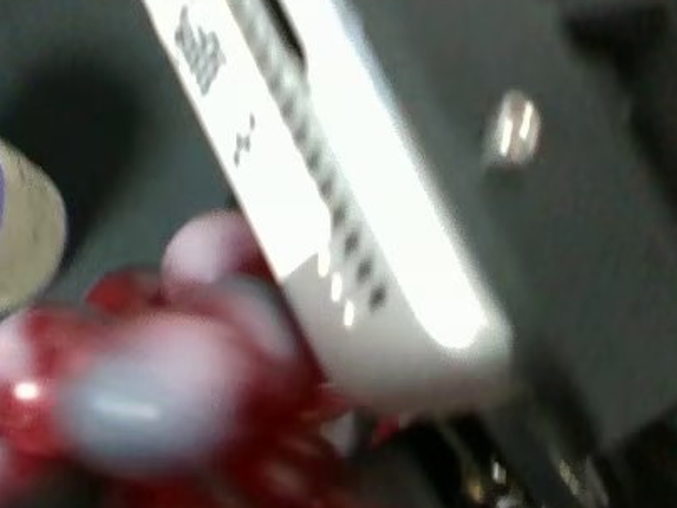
Question: Let me check the distance from point (136,133) to point (101,222).
a) 0.8 inches
b) 1.6 inches
Answer: b) 1.6 inches

Question: the depth at point (258,196)?
a) 1.7 inches
b) 3.3 inches
c) 2.3 inches
d) 4.6 inches
Answer: d) 4.6 inches

Question: Give me the range from the camera to point (397,205).
a) 6.7 inches
b) 4.1 inches
Answer: b) 4.1 inches

Question: Camera-to-point (403,232) range?
a) 7.2 inches
b) 4.1 inches
c) 2.3 inches
Answer: b) 4.1 inches

Question: From where the camera sits, does point (136,133) lie nearer than point (401,277)?
a) Yes
b) No
Answer: b) No

